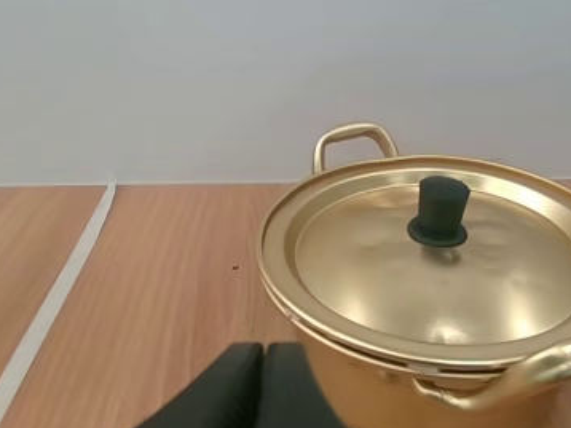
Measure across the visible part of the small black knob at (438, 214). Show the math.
Physical size ≈ 3.2 cm
Opposite edges: (436, 246), (441, 176)
Size in the image = √((441 − 436)² + (246 − 176)²) = 70 px
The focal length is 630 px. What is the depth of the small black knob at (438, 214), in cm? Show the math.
Distance = focal length × physical size ÷ size in the image = 630 × 3.2 ÷ 70 = 28.8 cm
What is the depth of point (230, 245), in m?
0.423
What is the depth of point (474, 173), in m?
0.347
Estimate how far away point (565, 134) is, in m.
0.487
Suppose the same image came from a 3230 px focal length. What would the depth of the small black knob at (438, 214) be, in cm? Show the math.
Distance = focal length × physical size ÷ size in the image = 3230 × 3.2 ÷ 70 = 147.7 cm
